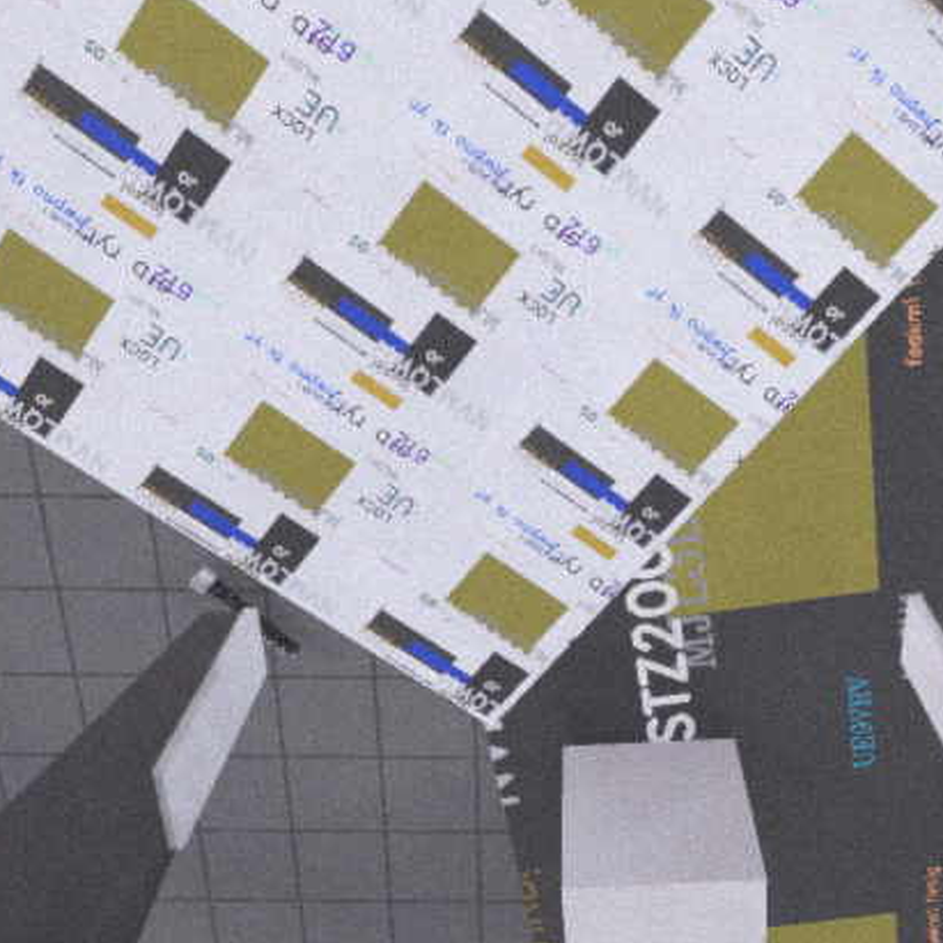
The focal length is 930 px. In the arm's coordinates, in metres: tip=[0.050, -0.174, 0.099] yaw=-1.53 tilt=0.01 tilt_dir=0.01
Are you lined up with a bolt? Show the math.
Bolt: at (230, 599)
Spot straight below the gripper: (578, 375)
Offset right in the picture: about -0.098 m
Offset up in the picture: about -0.062 m
Picture right, in the arm's axes = (cos(yaw), sin(yaw)) = (cos(-1.53), sin(-1.53)) = (0.041, -0.999)
Picture up, in the arm's axes = (-sin(yaw), cos(yaw)) = (0.999, 0.041)
Move = offset right * picture right + offset up * picture up = -0.098 * (0.041, -0.999) + (-0.062) * (0.999, 0.041) = (-0.066, 0.095) m
New position = tip + move = (0.050, -0.174) + (-0.066, 0.095) = (-0.016, -0.079) m
Length of the move = sqrt((-0.066)^2 + 0.095^2) = 0.116 m
Lined up (within 0.02 m)? 0.116 >= 0.02, so no
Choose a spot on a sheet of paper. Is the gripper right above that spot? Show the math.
Sheet of paper: at (515, 131)
Spot straight below the gripper: (578, 375)
Offset right in the picture: about -0.013 m
Offset up in the picture: about 0.062 m
Picture right, in the arm's axes = (cos(yaw), sin(yaw)) = (cos(-1.53), sin(-1.53)) = (0.041, -0.999)
Picture up, in the arm's axes = (-sin(yaw), cos(yaw)) = (0.999, 0.041)
Move = offset right * picture right + offset up * picture up = -0.013 * (0.041, -0.999) + 0.062 * (0.999, 0.041) = (0.061, 0.016) m
New position = tip + move = (0.050, -0.174) + (0.061, 0.016) = (0.111, -0.158) m
Length of the move = sqrt(0.061^2 + 0.016^2) = 0.063 m
Lined up (within 0.02 m)? 0.063 >= 0.02, so no
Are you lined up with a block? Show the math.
Block: at (661, 868)
Spot straight below the gripper: (578, 375)
Offset right in the picture: about 0.018 m
Offset up in the picture: about -0.117 m
Picture right, in the arm's axes = (cos(yaw), sin(yaw)) = (cos(-1.53), sin(-1.53)) = (0.041, -0.999)
Picture up, in the arm's axes = (-sin(yaw), cos(yaw)) = (0.999, 0.041)
Move = offset right * picture right + offset up * picture up = 0.018 * (0.041, -0.999) + (-0.117) * (0.999, 0.041) = (-0.116, -0.023) m
New position = tip + move = (0.050, -0.174) + (-0.116, -0.023) = (-0.066, -0.197) m
Length of the move = sqrt((-0.116)^2 + (-0.023)^2) = 0.118 m
Lined up (within 0.02 m)? 0.118 >= 0.02, so no
